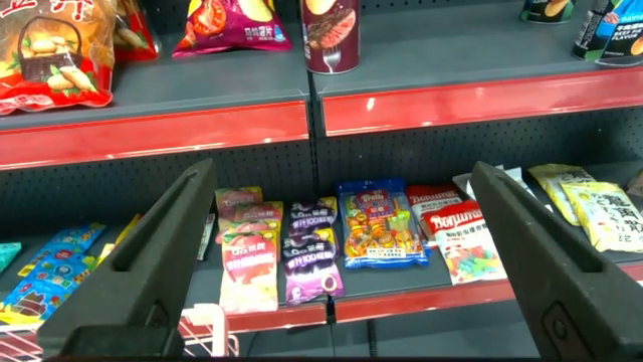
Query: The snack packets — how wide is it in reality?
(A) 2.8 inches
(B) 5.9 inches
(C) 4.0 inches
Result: (B)
